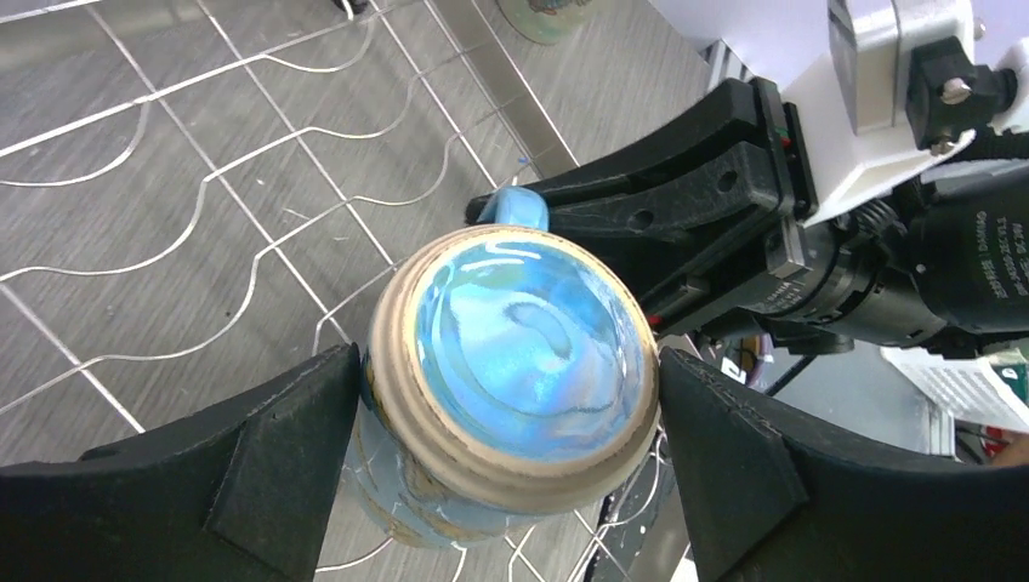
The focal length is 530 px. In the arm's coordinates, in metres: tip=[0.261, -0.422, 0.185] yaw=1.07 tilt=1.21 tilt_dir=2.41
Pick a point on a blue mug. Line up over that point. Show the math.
Blue mug: at (505, 427)
Spot straight below the gripper: (505, 357)
Offset right in the picture ≈ -0.009 m
Offset up in the picture ≈ -0.021 m
Picture right, in the arm's axes = (cos(yaw), sin(yaw)) = (cos(1.07), sin(1.07)) = (0.480, 0.877)
Picture up, in the arm's axes = (-sin(yaw), cos(yaw)) = (-0.877, 0.480)
Move = offset right * picture right + offset up * picture up = -0.009 * (0.480, 0.877) + (-0.021) * (-0.877, 0.480) = (0.014, -0.018) m
Target = tip + move = (0.261, -0.422) + (0.014, -0.018) = (0.275, -0.440) m
Length of the move = sqrt(0.014^2 + (-0.018)^2) = 0.023 m
Lined up already (within 0.02 m)? 0.023 >= 0.02, so no
